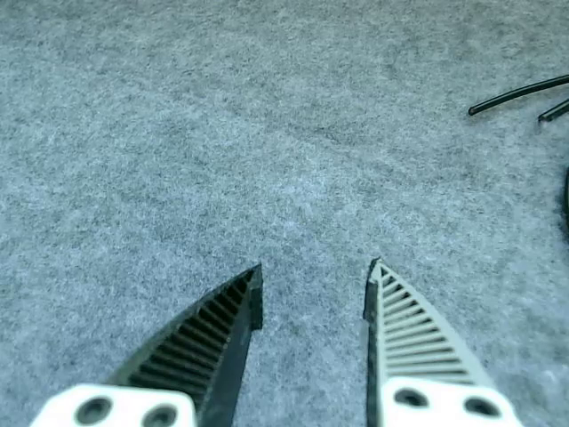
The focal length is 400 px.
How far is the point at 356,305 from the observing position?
0.160 meters

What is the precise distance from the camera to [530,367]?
0.464 ft

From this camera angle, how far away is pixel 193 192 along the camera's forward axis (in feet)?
0.646

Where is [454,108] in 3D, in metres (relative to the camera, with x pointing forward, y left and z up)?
(0.198, -0.083, 0.053)

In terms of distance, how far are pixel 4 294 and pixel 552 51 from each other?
29.4 centimetres

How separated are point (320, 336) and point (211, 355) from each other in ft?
0.232

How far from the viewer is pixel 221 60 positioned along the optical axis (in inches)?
9.36

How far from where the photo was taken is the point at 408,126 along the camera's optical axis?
19.7cm

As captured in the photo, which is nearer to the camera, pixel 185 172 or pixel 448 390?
pixel 448 390

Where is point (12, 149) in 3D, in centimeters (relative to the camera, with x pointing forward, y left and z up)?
(22.8, 15.5, 3.8)

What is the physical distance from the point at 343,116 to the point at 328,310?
0.328 feet

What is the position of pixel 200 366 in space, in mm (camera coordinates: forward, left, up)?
(91, 19, -34)

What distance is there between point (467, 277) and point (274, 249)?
79 mm

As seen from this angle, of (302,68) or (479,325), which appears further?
(302,68)

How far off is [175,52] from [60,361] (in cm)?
18.1

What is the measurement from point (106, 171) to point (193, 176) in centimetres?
4.9

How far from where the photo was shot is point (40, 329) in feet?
0.573

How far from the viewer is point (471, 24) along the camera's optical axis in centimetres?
22.2

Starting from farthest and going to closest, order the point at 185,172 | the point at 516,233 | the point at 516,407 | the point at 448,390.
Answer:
the point at 185,172 > the point at 516,233 > the point at 516,407 > the point at 448,390

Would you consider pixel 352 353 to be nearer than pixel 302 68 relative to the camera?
Yes

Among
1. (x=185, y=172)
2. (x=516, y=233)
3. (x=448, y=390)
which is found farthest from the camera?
(x=185, y=172)

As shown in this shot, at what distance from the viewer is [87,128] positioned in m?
0.227

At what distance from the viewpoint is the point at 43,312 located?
17.8 cm
